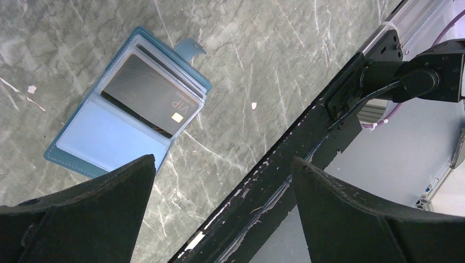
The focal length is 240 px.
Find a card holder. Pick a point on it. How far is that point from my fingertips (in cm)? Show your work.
Where the fingertips would meet: at (222, 160), depth ≈ 14.9 cm
Card holder: at (122, 126), depth ≈ 24.4 cm
Ahead = object depth - fingertip depth = 24.4 - 14.9 = 9.5 cm
Right of the fingertips ≈ -10.8 cm
Down from the fingertips ≈ -2.4 cm
Straight-line distance = √(ahead² + right² + down²) = √(9.5² + (-10.8)² + (-2.4)²) = 14.6 cm
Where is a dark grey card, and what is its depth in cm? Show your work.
Location: (139, 90)
Edge pixels: (116, 73), (183, 123)
Span in the image = √((183 - 116)² + (123 - 73)²) = 84 px
Real span ≈ 8.4 cm
Depth = focal length · real span / span in the image = 240 · 8.4 / 84 = 24.0 cm
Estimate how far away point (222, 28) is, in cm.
28.6
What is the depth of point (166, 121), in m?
0.26
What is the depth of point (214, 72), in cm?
29.4
